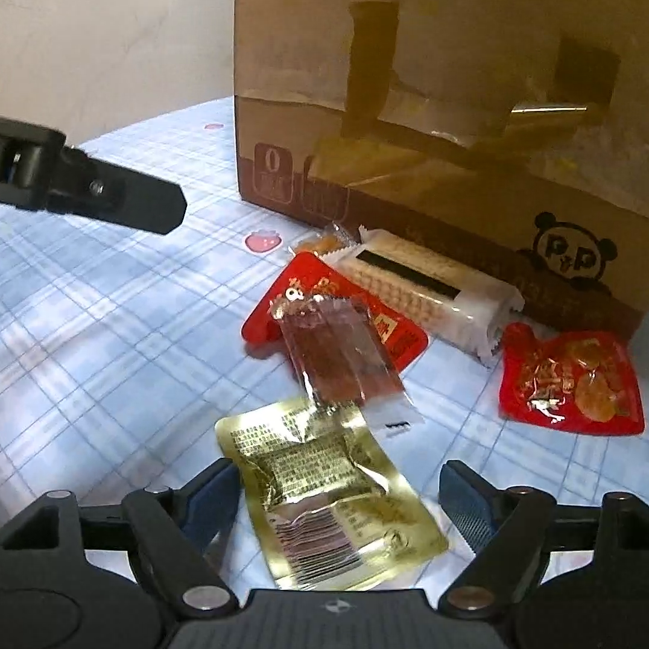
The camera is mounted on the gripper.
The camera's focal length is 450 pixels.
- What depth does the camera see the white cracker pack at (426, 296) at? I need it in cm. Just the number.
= 22.3
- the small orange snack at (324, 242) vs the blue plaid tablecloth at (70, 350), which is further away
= small orange snack
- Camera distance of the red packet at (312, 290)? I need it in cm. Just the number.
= 22.5
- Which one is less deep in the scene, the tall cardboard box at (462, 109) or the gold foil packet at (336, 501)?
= gold foil packet
